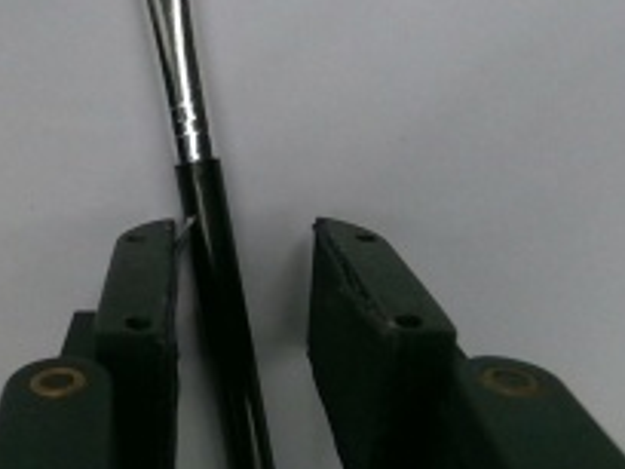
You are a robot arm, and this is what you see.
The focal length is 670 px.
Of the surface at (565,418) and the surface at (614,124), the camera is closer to the surface at (565,418).
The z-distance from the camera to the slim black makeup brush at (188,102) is 4 inches.
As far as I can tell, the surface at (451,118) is 5 inches from the camera.
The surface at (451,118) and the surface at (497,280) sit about 1 inch from each other.
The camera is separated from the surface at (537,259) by 5 inches.
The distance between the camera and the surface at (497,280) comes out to 5 inches.
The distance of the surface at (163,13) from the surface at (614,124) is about 3 inches.
